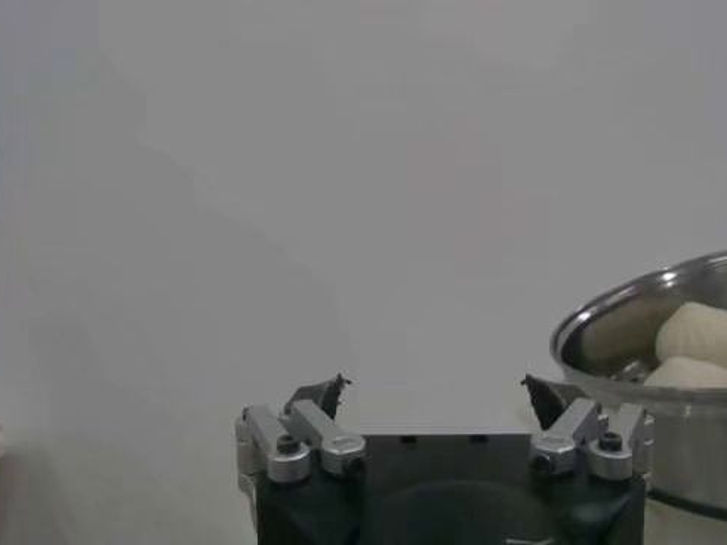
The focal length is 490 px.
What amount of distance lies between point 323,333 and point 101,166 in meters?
0.352

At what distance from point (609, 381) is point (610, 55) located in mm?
546

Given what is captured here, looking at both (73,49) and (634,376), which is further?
(73,49)

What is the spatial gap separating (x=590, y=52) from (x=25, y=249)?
783mm

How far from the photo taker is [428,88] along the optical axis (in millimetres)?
642

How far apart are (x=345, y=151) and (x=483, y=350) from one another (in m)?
0.332

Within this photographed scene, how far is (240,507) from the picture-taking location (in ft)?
2.299

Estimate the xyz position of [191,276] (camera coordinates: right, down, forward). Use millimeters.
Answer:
(-223, 5, 661)

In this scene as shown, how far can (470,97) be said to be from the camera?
2.110ft

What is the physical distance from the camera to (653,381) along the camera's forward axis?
1.021 ft

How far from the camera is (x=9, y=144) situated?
0.640 m

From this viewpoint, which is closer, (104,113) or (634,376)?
(634,376)

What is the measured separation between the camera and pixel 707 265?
0.418 meters

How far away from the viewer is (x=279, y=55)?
0.638 metres

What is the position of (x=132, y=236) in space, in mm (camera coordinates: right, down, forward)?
(-294, -46, 654)

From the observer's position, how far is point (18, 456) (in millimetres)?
682

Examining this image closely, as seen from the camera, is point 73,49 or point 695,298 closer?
point 695,298

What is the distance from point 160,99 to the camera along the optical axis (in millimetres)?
639

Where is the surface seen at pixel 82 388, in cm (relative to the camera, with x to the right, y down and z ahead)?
(-36.8, 15.3, 67.4)

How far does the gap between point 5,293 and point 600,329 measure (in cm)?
70.5

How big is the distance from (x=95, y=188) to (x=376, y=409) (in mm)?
467
